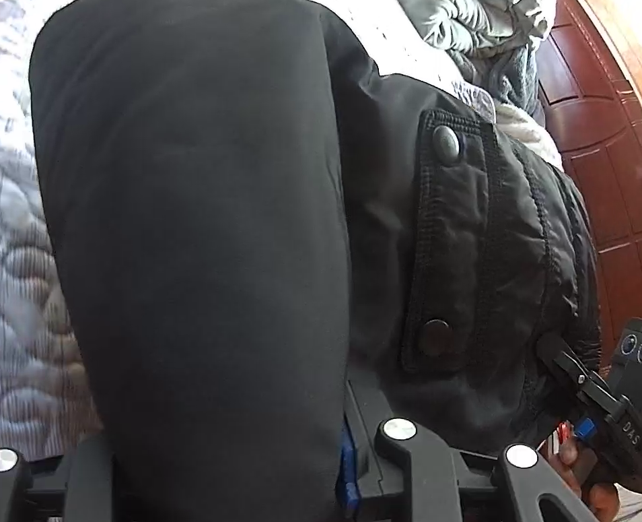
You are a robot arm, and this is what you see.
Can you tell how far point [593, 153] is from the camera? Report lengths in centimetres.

about 117.2 cm

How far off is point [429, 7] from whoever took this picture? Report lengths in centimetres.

about 83.6 cm

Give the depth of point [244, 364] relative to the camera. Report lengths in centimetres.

about 6.9 cm

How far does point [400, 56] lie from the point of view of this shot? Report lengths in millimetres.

about 687 mm

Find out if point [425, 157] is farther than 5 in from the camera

yes

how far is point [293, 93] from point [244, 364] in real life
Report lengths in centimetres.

about 6.4 cm

